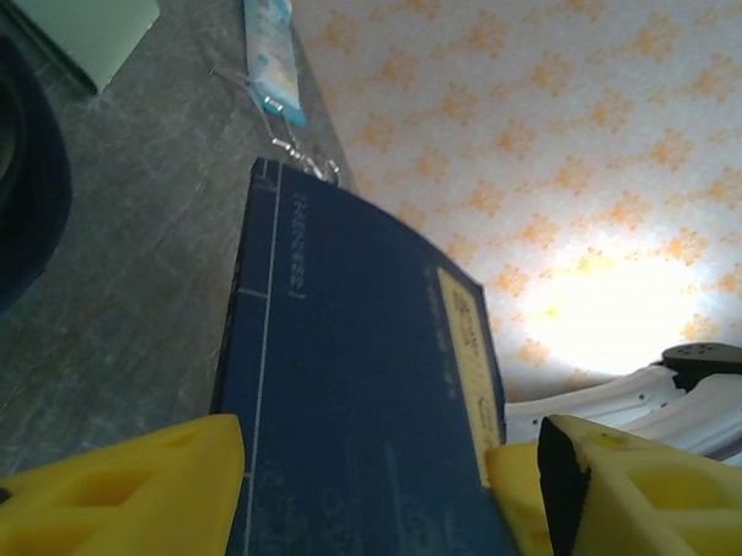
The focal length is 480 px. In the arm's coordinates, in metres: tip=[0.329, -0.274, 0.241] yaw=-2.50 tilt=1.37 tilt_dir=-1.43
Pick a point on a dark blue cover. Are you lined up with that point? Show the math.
Dark blue cover: at (358, 397)
Spot straight below the gripper: (297, 451)
Offset right in the picture ≈ 0.020 m
Offset up in the picture ≈ 0.017 m
Picture right, in the arm's axes = (cos(yaw), sin(yaw)) = (cos(-2.50), sin(-2.50)) = (-0.801, -0.598)
Picture up, in the arm's axes = (-sin(yaw), cos(yaw)) = (0.598, -0.801)
Move = offset right * picture right + offset up * picture up = 0.020 * (-0.801, -0.598) + 0.017 * (0.598, -0.801) = (-0.006, -0.026) m
Goal = tip + move = (0.329, -0.274) + (-0.006, -0.026) = (0.323, -0.300) m
Length of the move = sqrt((-0.006)^2 + (-0.026)^2) = 0.027 m
Lined up (within 0.02 m)? 0.027 >= 0.02, so no
